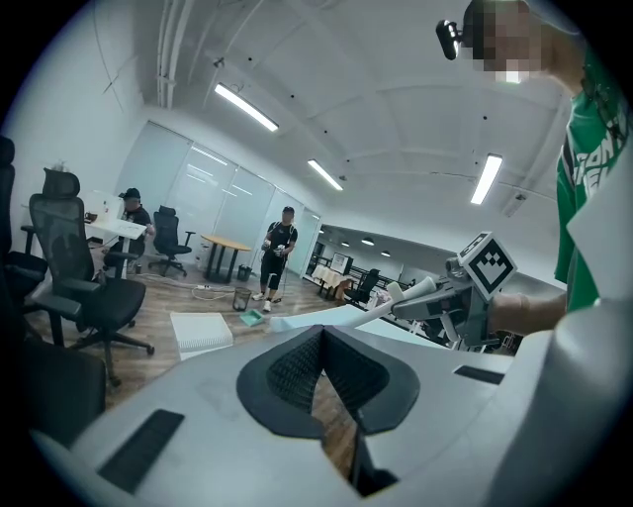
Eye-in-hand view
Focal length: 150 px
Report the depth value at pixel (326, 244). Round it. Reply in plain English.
Maybe 6.0 m.
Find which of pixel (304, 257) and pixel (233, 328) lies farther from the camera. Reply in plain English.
I think pixel (304, 257).
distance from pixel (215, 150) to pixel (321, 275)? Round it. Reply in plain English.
Roughly 3.7 m in a straight line.
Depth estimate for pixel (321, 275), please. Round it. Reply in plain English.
I'd estimate 3.6 m.
